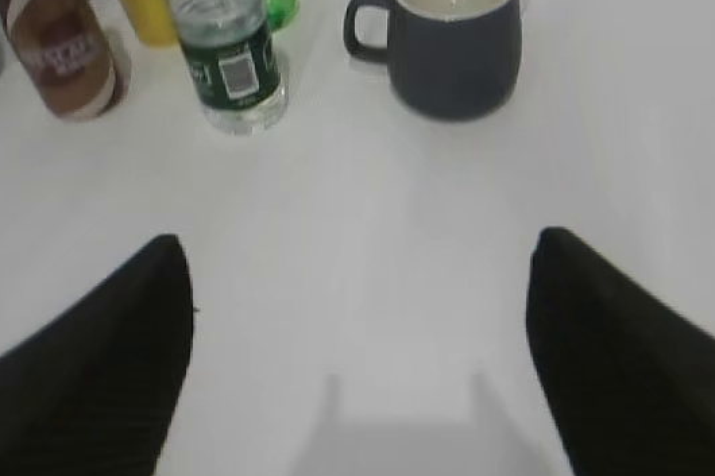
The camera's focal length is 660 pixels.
- the dark grey mug located at (451, 54) lateral offset from jaws: right 0.057 m
- TCP approach distance the dark grey mug located at (451, 54): 0.274 m
